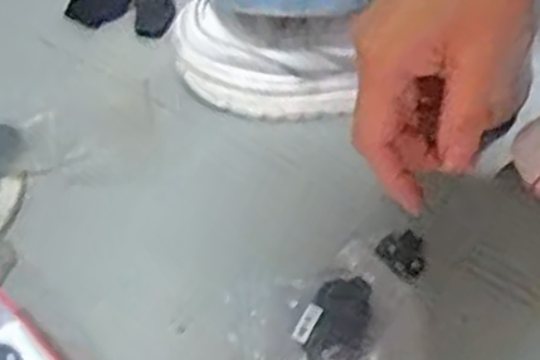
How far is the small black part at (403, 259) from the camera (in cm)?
56.2
